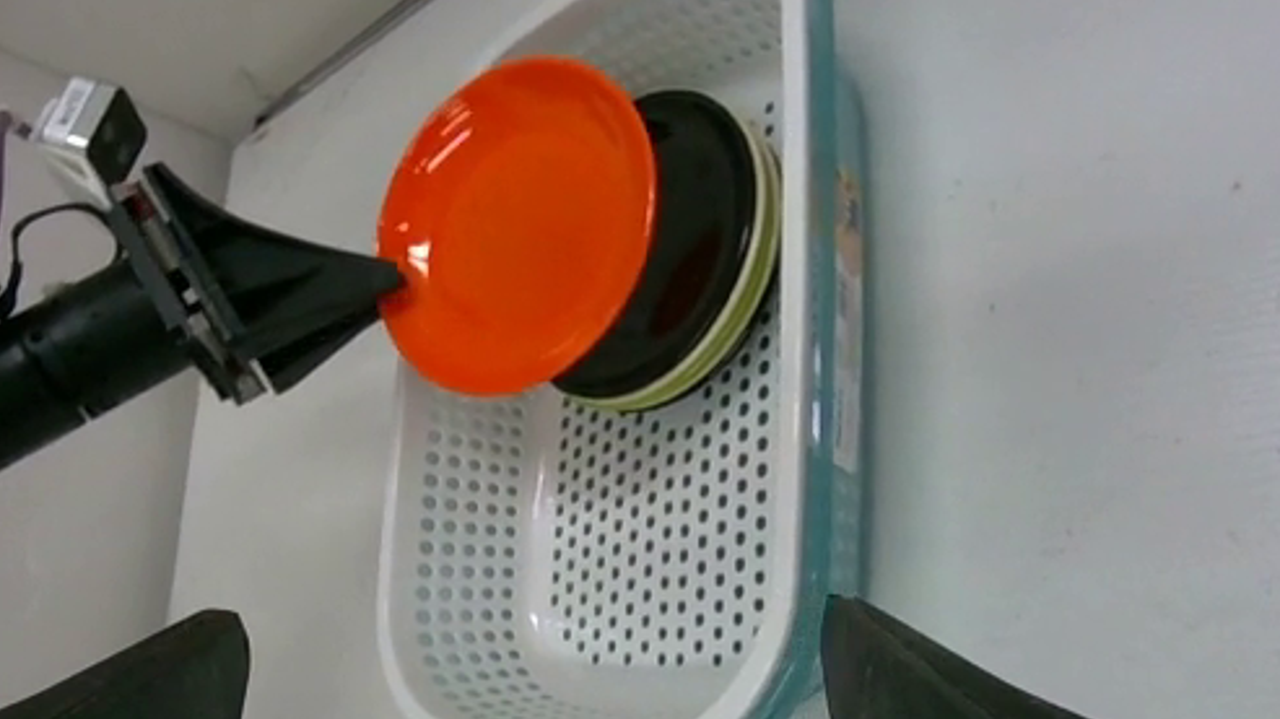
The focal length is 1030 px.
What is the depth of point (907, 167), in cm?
43.3
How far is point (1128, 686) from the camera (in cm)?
33.6
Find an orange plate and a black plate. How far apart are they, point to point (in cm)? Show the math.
Orange plate: pixel (520, 201), depth ~ 45.6 cm
Black plate: pixel (704, 159), depth ~ 45.0 cm
Difference in the image plane ~ 8.3 cm
Depth difference = 45.6 - 45.0 = 0.6 cm
Distance = sqrt(difference in the image plane**2 + depth difference**2) = sqrt(8.3**2 + 0.6**2) = 8.3 cm
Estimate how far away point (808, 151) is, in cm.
36.2
